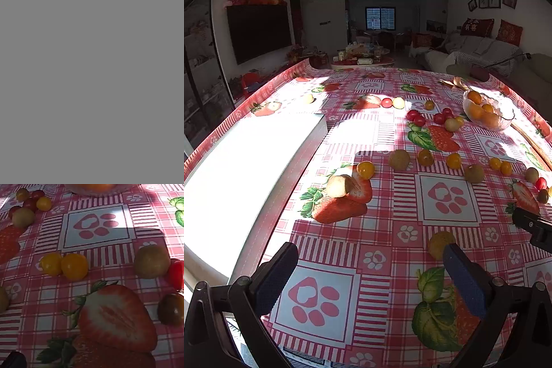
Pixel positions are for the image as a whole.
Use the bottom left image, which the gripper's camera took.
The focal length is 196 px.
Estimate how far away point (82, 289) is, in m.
0.152
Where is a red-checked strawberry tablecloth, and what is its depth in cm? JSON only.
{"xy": [100, 227], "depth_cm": 19.1}
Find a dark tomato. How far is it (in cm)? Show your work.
Location: (173, 309)
Endpoints: (173, 293), (173, 326)
Span in pixels = 326 - 293 = 33 px
Actual span ~ 2.1 cm
Depth = focal length * actual span / span in pixels = 196 * 2.1 / 33 = 12.5 cm
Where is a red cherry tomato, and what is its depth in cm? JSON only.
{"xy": [182, 275], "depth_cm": 12.7}
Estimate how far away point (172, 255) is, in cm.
15.9
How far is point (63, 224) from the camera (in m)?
0.203
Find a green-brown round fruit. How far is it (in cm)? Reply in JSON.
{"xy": [151, 261], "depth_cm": 13.4}
